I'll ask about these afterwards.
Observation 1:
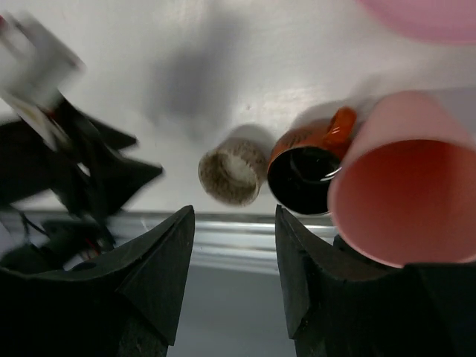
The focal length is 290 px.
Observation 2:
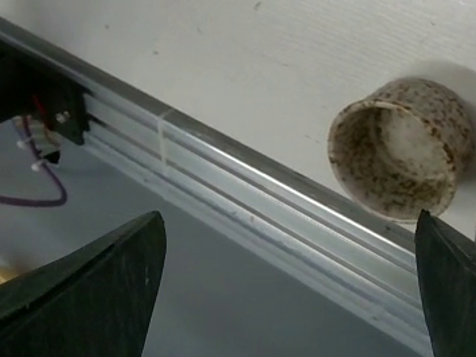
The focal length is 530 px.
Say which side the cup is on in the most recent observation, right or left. Right
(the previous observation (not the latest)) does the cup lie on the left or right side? Right
